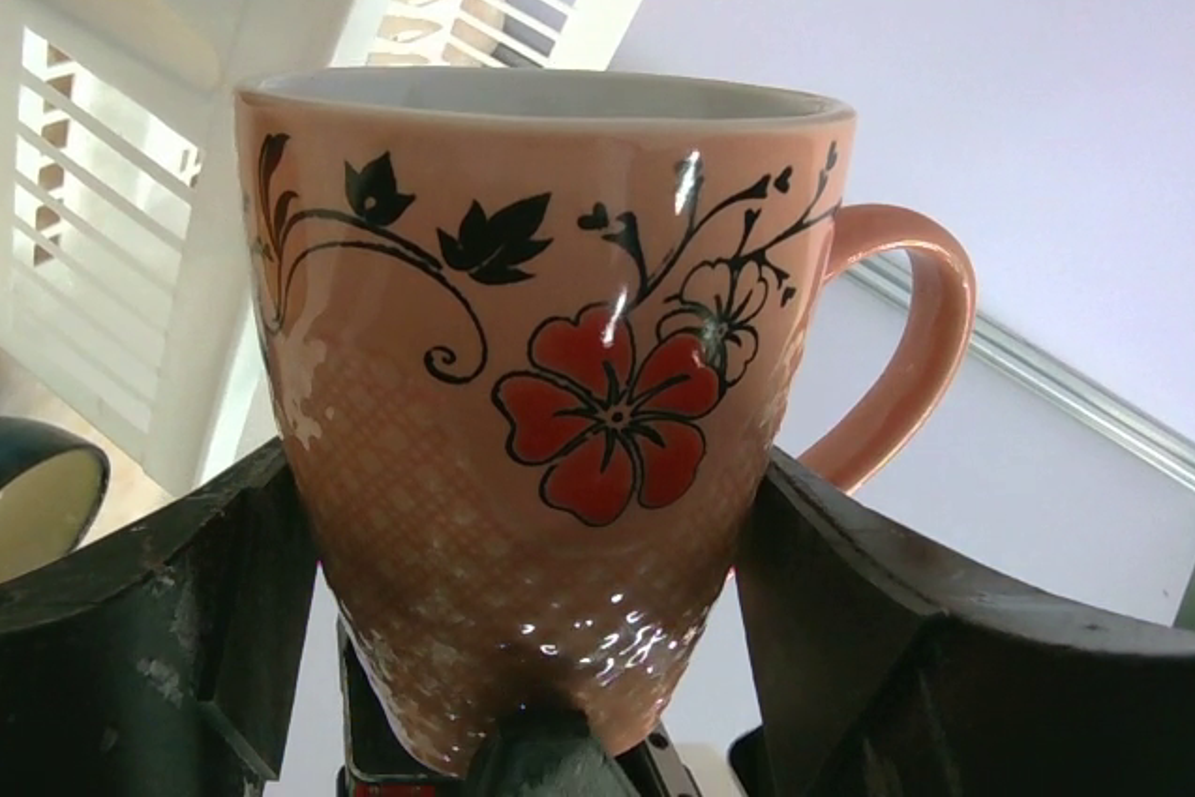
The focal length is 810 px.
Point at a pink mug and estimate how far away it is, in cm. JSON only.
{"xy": [552, 242], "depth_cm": 7.7}
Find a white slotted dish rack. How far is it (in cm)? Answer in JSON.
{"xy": [126, 32], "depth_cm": 24.9}
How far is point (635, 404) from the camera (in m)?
0.087
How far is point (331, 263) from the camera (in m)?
0.084
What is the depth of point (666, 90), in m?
0.131
